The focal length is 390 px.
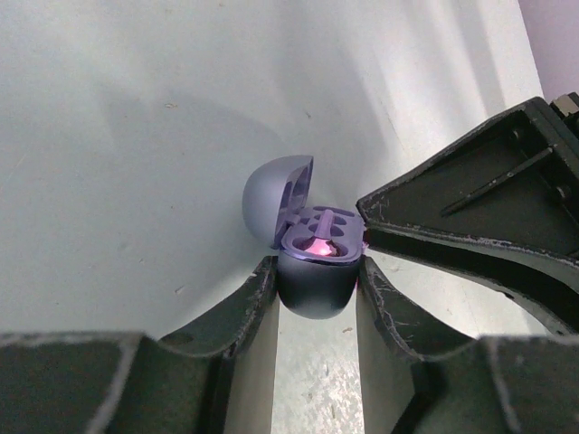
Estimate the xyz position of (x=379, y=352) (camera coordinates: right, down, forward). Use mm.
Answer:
(22, 34, 95)

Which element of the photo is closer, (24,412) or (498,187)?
(24,412)

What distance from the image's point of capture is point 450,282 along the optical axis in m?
0.268

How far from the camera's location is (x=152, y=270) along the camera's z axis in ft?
0.431

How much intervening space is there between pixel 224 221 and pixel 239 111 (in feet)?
0.155

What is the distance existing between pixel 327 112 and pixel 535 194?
4.18 inches

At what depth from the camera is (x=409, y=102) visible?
264 millimetres

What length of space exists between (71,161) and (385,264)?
0.161m

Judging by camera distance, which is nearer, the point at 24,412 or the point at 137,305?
the point at 24,412

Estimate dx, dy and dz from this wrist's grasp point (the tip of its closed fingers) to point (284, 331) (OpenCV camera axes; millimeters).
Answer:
(-14, 29, 15)

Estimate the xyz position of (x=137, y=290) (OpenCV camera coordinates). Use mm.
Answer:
(-48, 23, 128)

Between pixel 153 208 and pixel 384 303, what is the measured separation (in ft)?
0.271

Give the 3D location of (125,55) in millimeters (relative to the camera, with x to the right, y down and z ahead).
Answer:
(-55, -54, 136)

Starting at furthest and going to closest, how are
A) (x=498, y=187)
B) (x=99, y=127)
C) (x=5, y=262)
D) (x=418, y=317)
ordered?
(x=498, y=187) > (x=99, y=127) > (x=5, y=262) > (x=418, y=317)

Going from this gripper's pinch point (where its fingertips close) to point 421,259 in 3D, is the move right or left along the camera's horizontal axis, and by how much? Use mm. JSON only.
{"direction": "right", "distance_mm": 54}

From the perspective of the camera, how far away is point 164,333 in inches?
5.17

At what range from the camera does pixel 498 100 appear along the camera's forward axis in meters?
0.395

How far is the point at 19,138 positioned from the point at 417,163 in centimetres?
21.8

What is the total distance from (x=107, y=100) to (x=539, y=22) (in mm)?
655

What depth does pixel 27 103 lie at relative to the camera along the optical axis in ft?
0.379

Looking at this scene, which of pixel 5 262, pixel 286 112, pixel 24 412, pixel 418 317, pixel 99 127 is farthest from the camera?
pixel 286 112

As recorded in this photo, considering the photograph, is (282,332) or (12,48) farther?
(282,332)

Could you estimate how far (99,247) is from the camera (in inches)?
4.81

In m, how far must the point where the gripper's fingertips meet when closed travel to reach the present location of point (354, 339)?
0.064

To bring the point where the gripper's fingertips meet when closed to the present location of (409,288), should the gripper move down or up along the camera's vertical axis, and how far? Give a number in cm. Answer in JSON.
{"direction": "down", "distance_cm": 2.5}

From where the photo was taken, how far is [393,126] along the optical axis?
0.245m

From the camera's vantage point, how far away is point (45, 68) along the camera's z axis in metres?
0.120
